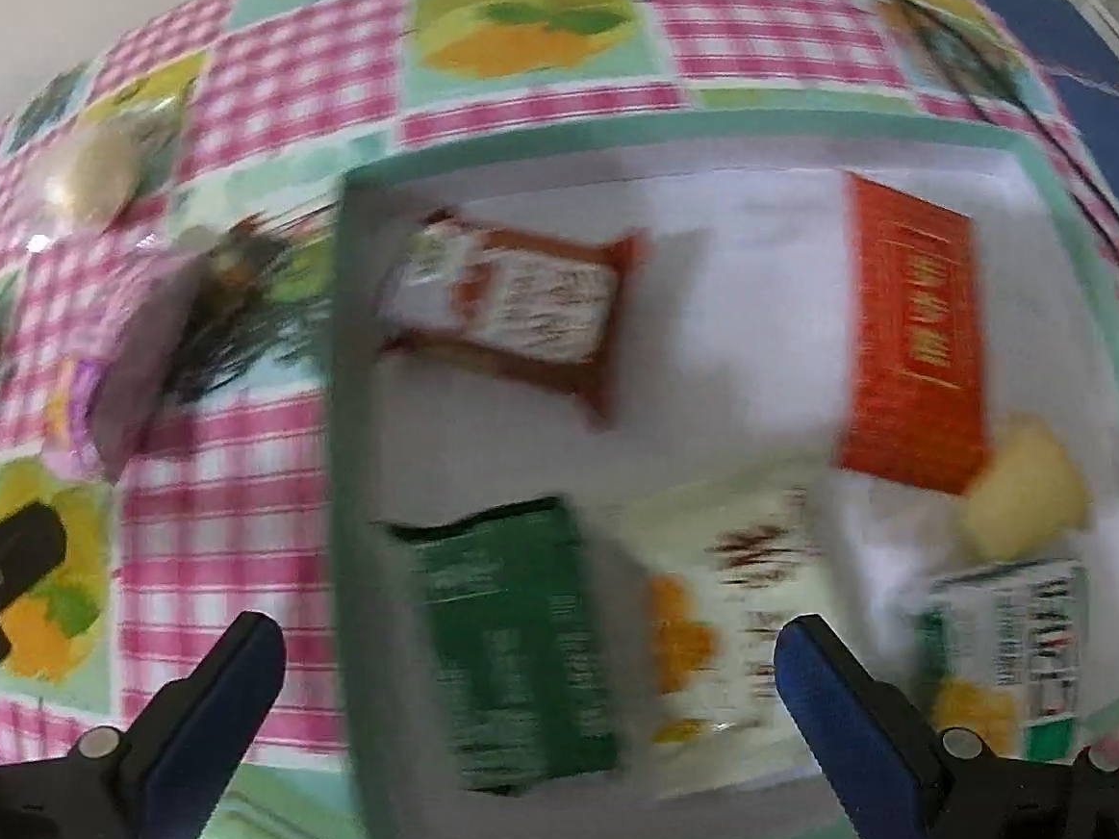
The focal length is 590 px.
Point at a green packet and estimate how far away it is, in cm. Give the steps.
Pixel: (515, 640)
Edge pixels: (432, 665), (600, 625)
Span in pixels = √((600 − 432)² + (665 − 625)²) = 173 px
Actual span ≈ 4.4 cm
Depth = focal length × actual span ÷ span in pixels = 590 × 4.4 ÷ 173 = 15.0 cm
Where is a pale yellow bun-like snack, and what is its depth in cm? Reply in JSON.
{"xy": [1024, 498], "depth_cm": 12.7}
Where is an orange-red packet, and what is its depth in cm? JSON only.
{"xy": [911, 334], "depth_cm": 16.4}
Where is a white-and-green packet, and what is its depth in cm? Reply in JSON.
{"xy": [1004, 651], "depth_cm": 11.8}
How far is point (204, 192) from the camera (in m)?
0.236
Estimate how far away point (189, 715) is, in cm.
7.1
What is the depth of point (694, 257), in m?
0.192
